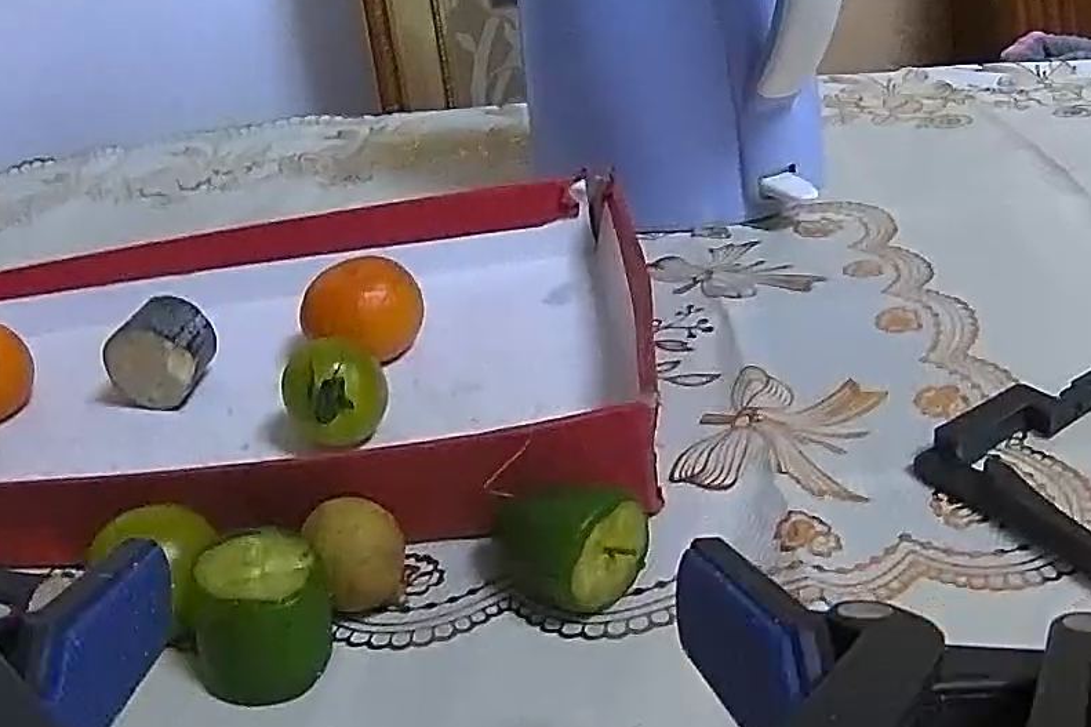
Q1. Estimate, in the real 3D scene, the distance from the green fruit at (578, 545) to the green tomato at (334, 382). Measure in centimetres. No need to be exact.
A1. The real-world distance between the green fruit at (578, 545) and the green tomato at (334, 382) is approximately 11 cm.

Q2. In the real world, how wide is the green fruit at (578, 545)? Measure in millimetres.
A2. For the green fruit at (578, 545), the width is 35 mm.

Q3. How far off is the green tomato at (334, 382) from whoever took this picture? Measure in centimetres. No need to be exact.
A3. The camera is separated from the green tomato at (334, 382) by 31 cm.

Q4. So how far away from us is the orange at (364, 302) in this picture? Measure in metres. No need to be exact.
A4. The distance between the lens and the orange at (364, 302) is 0.37 m.

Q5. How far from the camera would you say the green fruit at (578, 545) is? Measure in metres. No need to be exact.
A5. Along the camera's viewing axis, the green fruit at (578, 545) is 0.23 m out.

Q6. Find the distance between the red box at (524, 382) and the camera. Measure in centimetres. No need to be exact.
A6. Along the camera's viewing axis, the red box at (524, 382) is 35 cm out.

